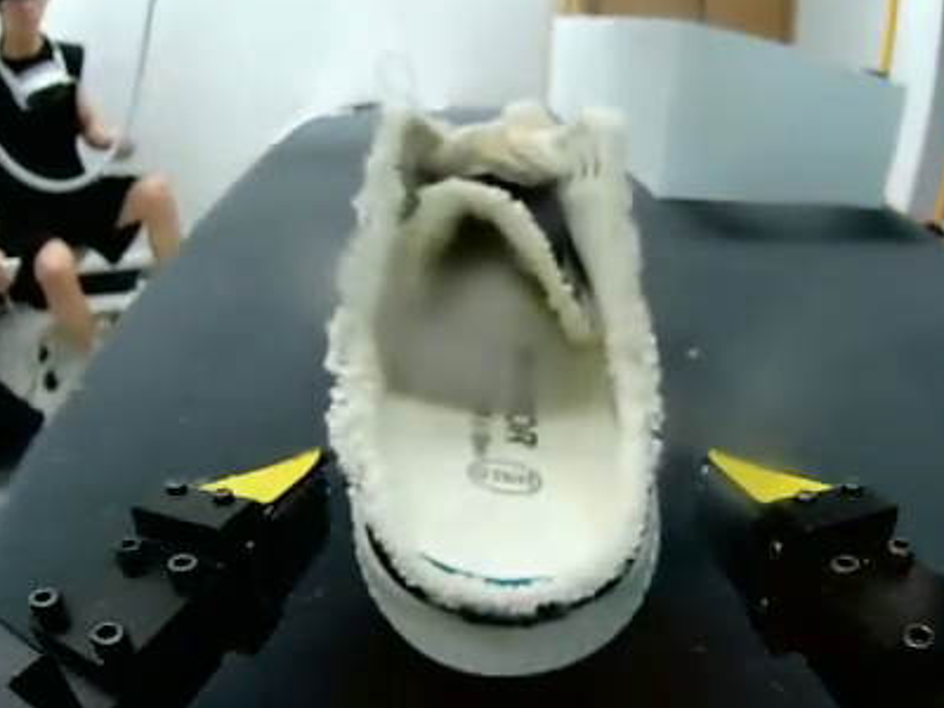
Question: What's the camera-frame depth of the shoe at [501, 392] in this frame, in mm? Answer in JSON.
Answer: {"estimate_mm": 139}

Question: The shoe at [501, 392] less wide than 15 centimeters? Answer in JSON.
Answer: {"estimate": true}

